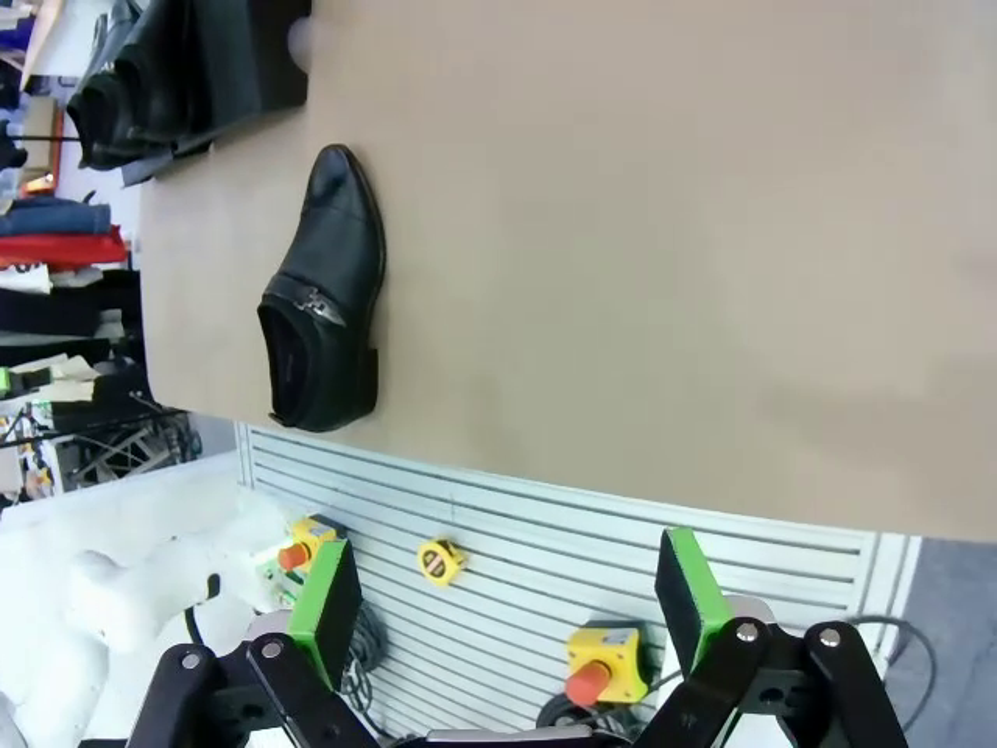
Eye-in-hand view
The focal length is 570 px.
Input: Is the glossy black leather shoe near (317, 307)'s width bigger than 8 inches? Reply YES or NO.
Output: NO
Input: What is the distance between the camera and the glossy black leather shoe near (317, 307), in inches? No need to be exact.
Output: 19 inches
